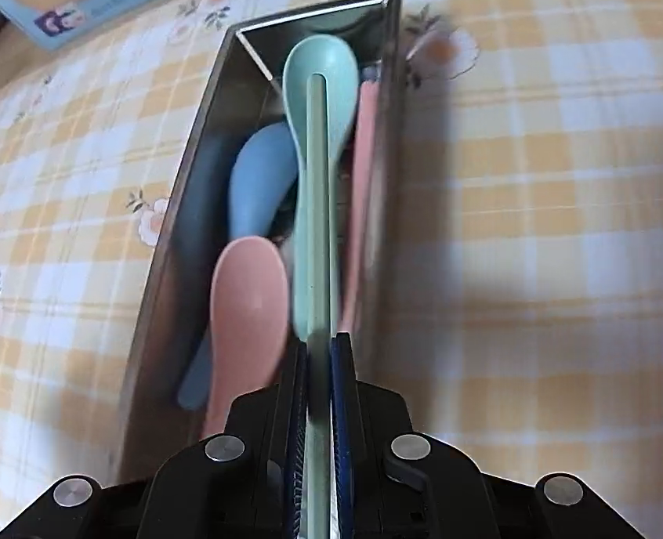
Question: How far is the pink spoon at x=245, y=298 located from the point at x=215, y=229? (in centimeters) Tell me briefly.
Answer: Around 4.2 centimetres.

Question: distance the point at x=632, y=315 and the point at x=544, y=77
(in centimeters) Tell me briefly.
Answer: Looks like 11.8 centimetres.

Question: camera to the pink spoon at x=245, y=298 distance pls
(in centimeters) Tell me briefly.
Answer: Maybe 19.3 centimetres.

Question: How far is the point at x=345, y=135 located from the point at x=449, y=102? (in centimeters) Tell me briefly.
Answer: It's about 5.5 centimetres.

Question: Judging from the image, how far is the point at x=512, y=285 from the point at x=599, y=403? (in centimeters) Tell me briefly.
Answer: ~5.6 centimetres

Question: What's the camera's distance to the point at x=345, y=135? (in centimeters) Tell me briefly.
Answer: Estimated at 21.0 centimetres.

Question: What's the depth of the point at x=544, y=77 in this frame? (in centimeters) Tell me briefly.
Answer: Roughly 20.2 centimetres from the viewpoint.

